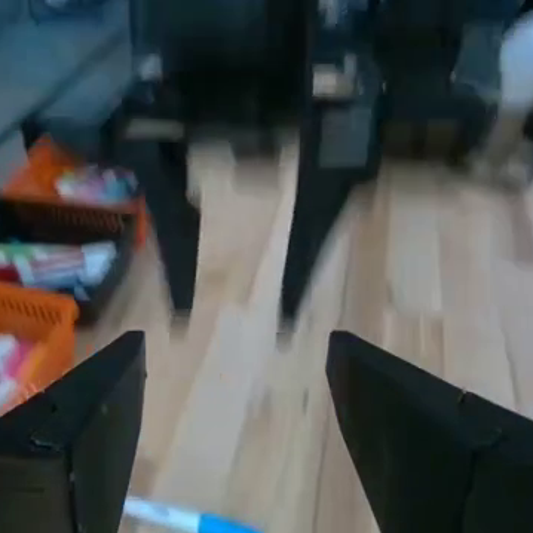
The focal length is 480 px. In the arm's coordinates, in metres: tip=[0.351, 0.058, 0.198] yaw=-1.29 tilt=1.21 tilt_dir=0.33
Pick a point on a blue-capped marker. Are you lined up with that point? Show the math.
Blue-capped marker: at (144, 509)
Spot straight below the gripper: below the image
Offset right in the image ≈ -0.066 m
Offset up in the image ≈ 0.055 m
Image right, in the arm's axes = (cos(yaw), sin(yaw)) = (cos(-1.29), sin(-1.29)) = (0.277, -0.961)
Image up, in the arm's axes = (-sin(yaw), cos(yaw)) = (0.961, 0.277)
Move = offset right × image right + offset up × image up = -0.066 × (0.277, -0.961) + 0.055 × (0.961, 0.277) = (0.035, 0.079) m
Target = tip + move = (0.351, 0.058) + (0.035, 0.079) = (0.386, 0.137) m
Length of the move = √(0.035² + 0.079²) = 0.086 m
Lined up (within 0.02 m)? 0.086 ≥ 0.02, so no
